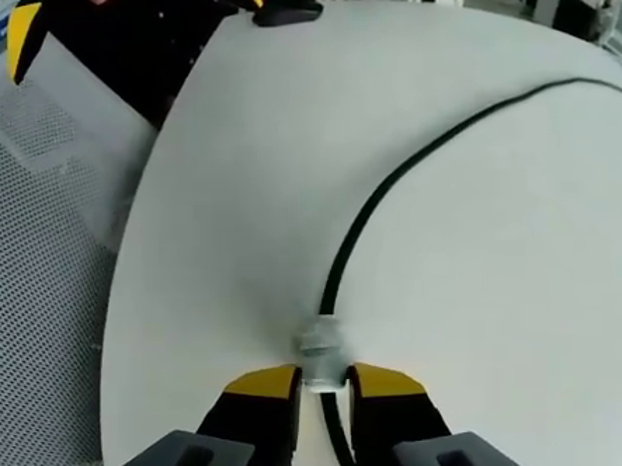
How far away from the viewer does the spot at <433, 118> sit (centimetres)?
Approximately 20.5 centimetres
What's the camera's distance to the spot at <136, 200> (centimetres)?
Approximately 19.1 centimetres
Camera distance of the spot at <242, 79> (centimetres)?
Approximately 26.2 centimetres
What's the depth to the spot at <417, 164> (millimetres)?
Approximately 181 millimetres
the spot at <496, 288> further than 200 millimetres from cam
No
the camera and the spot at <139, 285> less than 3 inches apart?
No
